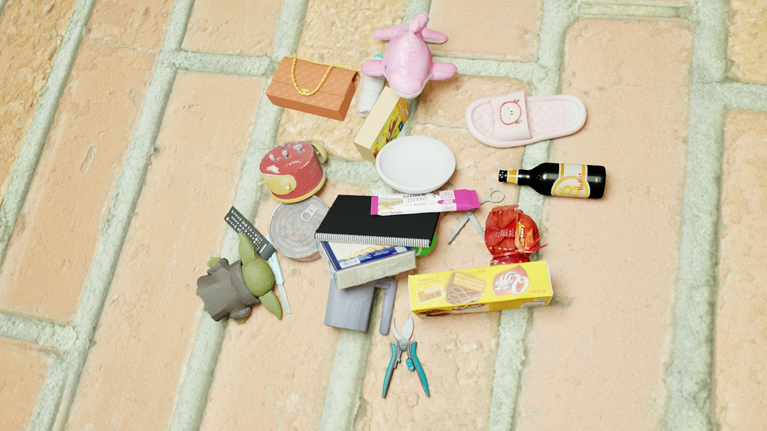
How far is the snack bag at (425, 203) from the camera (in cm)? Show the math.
Edges: (370, 205), (478, 199)
True span across the view ≈ 19.8 cm
Apparent span = √((478 − 370)² + (205 − 199)²) = 108 px
Focal length ≈ 550 px
Depth = focal length × true span ÷ apparent span = 550 × 19.8 ÷ 108 = 100.8 cm
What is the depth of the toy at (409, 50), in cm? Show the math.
Edges: (361, 71), (447, 38)
True span across the view ≈ 17.5 cm
Apparent span = √((447 − 361)² + (71 − 38)²) = 92 px
Depth = focal length × true span ÷ apparent span = 550 × 17.5 ÷ 92 = 104.6 cm
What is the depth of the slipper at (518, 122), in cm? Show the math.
Edges: (468, 128), (584, 105)
True span across the view ≈ 22.4 cm
Apparent span = √((584 − 468)² + (128 − 105)²) = 118 px
Depth = focal length × true span ÷ apparent span = 550 × 22.4 ÷ 118 = 104.4 cm
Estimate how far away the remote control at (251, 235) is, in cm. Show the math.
Edges: (228, 212), (271, 255)
True span across the view ≈ 12.3 cm
Apparent span = √((271 − 228)² + (255 − 212)²) = 61 px
Depth = focal length × true span ÷ apparent span = 550 × 12.3 ÷ 61 = 110.9 cm
